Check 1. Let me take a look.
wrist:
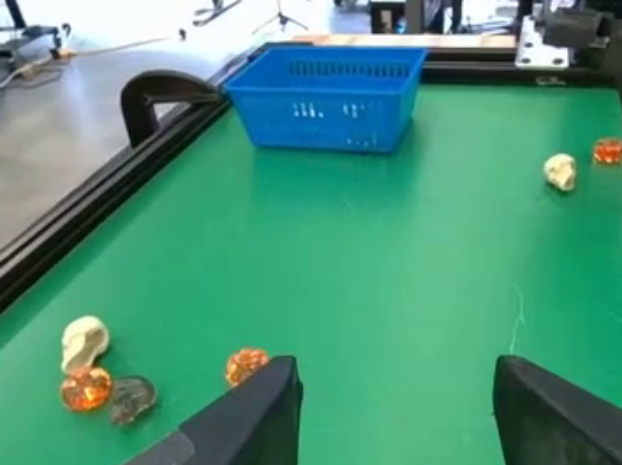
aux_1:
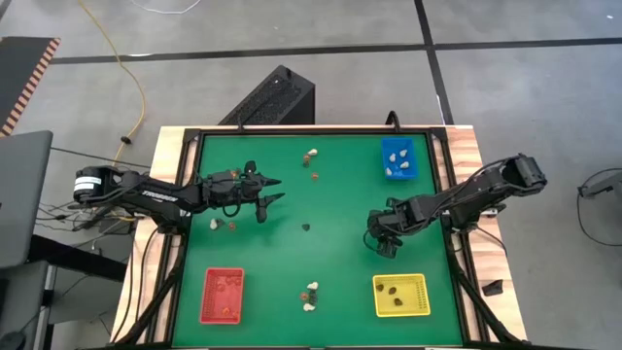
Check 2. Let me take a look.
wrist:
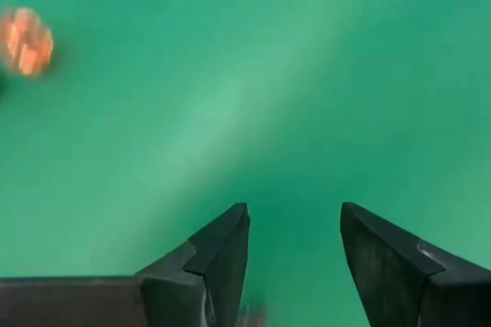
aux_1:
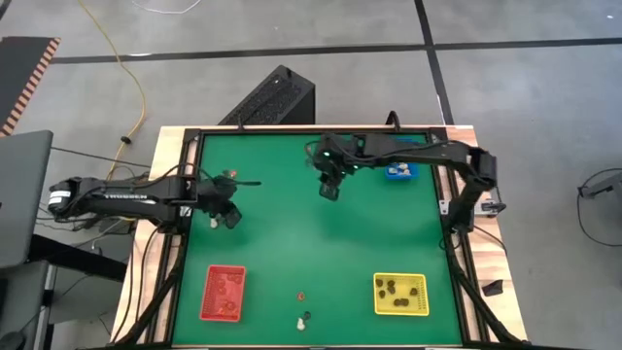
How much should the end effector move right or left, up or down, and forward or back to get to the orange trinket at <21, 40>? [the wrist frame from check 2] left by 129 millimetres, up by 65 millimetres and forward by 55 millimetres
